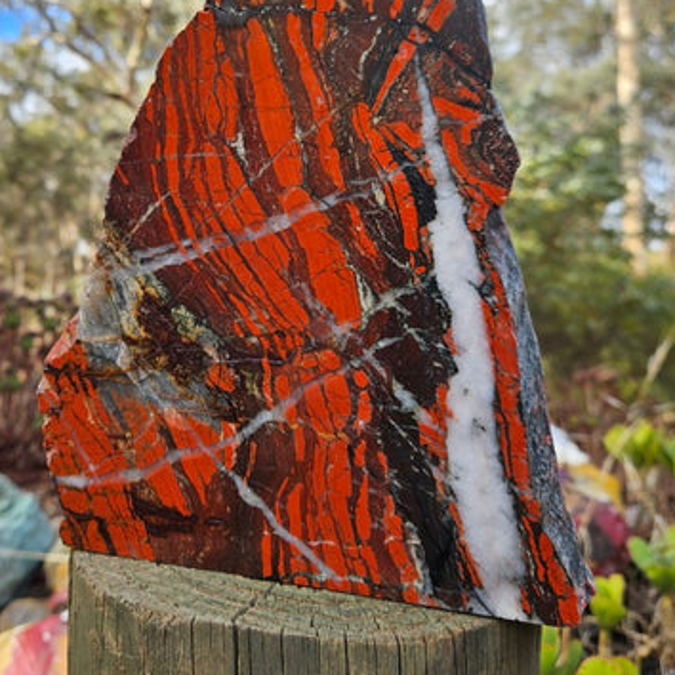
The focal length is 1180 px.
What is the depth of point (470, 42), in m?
0.426
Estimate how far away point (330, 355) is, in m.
0.432
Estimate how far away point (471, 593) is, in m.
0.411
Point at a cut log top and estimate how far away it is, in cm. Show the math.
Position in the image: (264, 605)
Edges: (77, 571), (489, 628)
Size in the image = sqrt((489 - 77)^2 + (628 - 571)^2) = 416 px
True size ≈ 14.6 cm
Distance from the camera = focal length * true size / size in the image = 1180 * 14.6 / 416 = 41.4 cm
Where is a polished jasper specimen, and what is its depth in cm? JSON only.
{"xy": [321, 290], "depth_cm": 43.4}
